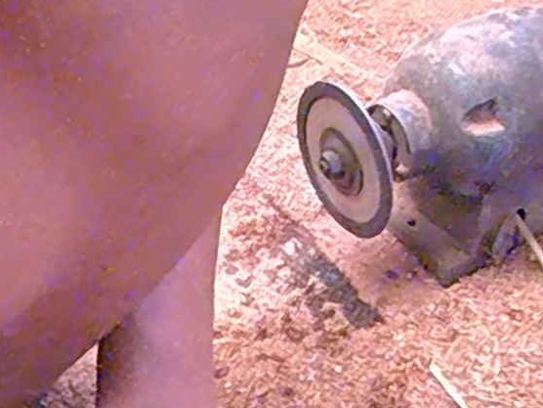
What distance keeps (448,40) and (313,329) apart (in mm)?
255

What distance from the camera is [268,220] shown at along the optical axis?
2.282 ft

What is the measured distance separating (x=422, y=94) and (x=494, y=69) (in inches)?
2.27

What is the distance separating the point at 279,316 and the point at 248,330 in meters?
0.029

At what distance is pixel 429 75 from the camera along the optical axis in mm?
561

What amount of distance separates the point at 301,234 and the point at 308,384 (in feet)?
0.557

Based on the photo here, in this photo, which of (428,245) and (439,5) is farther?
(439,5)

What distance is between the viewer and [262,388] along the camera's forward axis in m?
0.550

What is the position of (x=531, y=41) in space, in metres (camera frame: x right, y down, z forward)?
(0.207, -0.129, 0.569)

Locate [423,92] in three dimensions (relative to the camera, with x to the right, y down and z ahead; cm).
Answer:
(11.9, -8.7, 56.1)

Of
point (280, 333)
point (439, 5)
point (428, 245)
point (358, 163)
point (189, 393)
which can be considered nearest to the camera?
point (189, 393)

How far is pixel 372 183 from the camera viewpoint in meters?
0.528

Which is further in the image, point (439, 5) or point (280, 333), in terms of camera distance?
point (439, 5)

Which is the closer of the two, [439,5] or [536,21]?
[536,21]

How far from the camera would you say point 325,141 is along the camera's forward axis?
0.556m

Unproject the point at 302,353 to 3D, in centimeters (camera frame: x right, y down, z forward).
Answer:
(2.5, 12.0, 57.6)

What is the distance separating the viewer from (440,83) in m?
0.556

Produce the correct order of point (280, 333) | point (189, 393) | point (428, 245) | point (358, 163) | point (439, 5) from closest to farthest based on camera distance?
point (189, 393), point (358, 163), point (280, 333), point (428, 245), point (439, 5)

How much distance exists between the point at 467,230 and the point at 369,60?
0.384 meters

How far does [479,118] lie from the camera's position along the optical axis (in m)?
0.546

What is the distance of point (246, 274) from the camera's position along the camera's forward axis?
0.646 meters

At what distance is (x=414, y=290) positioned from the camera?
0.621 meters
